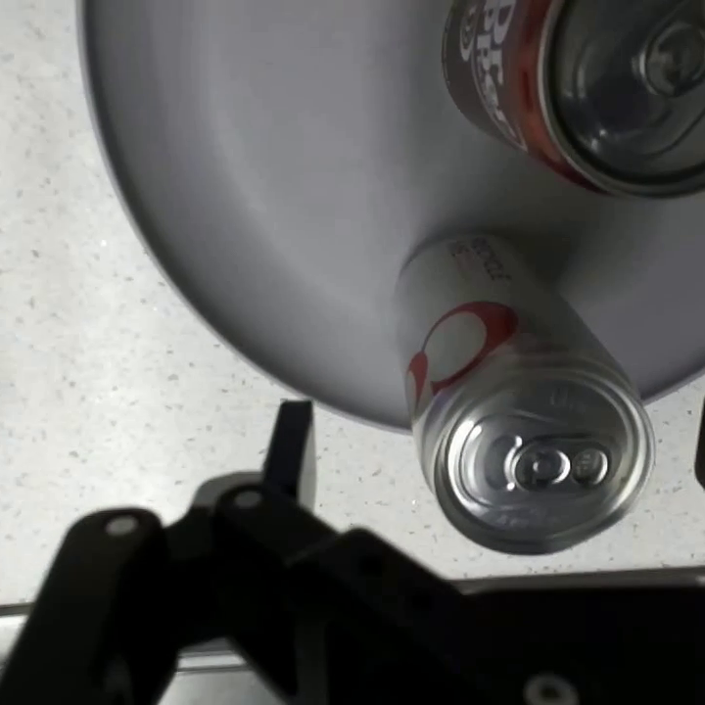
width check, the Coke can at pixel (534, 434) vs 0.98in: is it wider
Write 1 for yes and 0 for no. 1
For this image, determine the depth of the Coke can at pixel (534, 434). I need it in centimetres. Somewhere near 16.6cm.
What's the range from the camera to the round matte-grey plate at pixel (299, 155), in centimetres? I'd estimate 23.9cm.
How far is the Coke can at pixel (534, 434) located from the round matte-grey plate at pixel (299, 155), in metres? They're about 0.127m apart.
